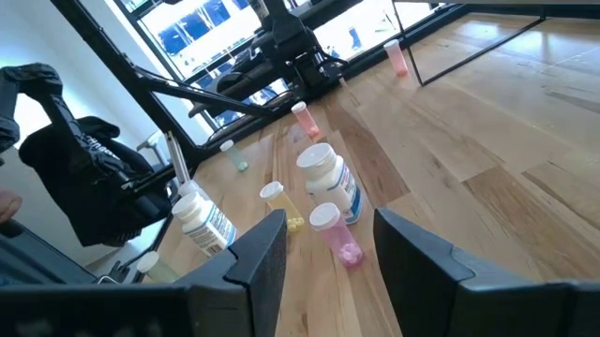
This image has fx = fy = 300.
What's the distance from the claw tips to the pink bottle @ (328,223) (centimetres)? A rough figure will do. 15
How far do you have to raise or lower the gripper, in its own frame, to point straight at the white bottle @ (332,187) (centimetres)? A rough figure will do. 6 down
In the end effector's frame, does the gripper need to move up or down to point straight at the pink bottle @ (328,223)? down
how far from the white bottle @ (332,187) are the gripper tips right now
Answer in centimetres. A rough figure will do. 18
